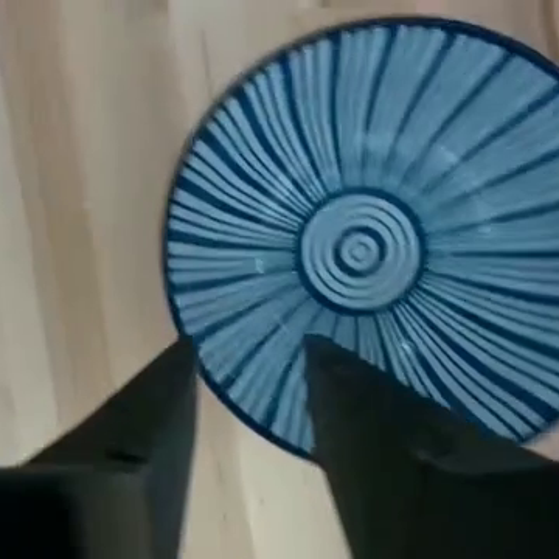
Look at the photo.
- sideways and up-down gripper shift to the blue-patterned bowl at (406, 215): Right by 5.4 cm / up by 1.6 cm
- the blue-patterned bowl approach depth from the gripper tips: 7.1 cm
